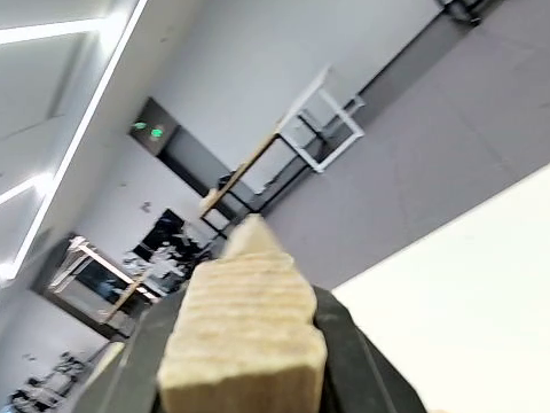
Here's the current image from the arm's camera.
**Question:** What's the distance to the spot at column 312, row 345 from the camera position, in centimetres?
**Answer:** 5.8cm

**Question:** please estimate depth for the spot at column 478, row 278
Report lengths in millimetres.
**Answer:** 380mm

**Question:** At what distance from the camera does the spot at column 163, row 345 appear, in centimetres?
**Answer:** 6.3cm

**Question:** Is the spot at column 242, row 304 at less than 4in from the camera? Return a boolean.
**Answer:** true

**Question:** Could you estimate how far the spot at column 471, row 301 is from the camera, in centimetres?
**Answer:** 36.5cm

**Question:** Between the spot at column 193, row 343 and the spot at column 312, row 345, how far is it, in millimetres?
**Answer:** 22mm

